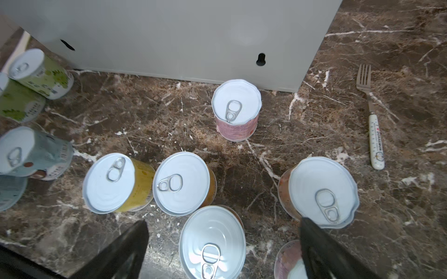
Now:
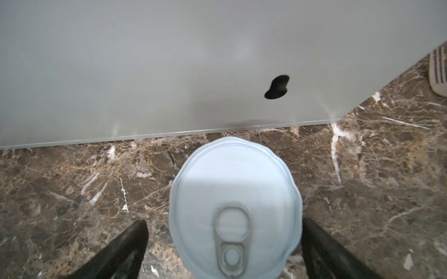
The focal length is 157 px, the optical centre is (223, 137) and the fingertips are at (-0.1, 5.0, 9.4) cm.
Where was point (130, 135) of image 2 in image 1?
[189, 78]
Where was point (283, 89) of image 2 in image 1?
[263, 60]
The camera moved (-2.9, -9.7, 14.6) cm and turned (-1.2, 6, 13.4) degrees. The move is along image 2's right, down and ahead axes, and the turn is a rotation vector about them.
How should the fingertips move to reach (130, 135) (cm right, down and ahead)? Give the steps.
Same point in image 1: (189, 78)
Lens distortion: small, but non-square pixels can throw off triangulation
Depth ≈ 16.3 cm
Right of the camera = (x − centre x) × depth ÷ focal length = (130 − 223) × 16.3 ÷ 157 = -9.7 cm
Down from the camera = (y − centre y) × depth ÷ focal length = (135 − 137) × 16.3 ÷ 157 = -0.2 cm
From the fingertips = (right, down, depth) − fingertips = (-9.7, -0.2, 16.3) − (-0.1, 5.0, 9.4) = (-9.6, -5.2, 6.9) cm
Between the fingers? no
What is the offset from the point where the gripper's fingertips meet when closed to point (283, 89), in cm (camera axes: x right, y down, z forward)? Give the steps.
Same point in image 1: (263, 60)
Lens distortion: small, but non-square pixels can throw off triangulation
Depth ≈ 10.1 cm
Right of the camera ≈ 3.9 cm
Down from the camera ≈ -2.9 cm
From the fingertips = (right, down, depth) − fingertips = (3.9, -2.9, 10.1) − (-0.1, 5.0, 9.4) = (4.0, -7.9, 0.7) cm
Between the fingers? no
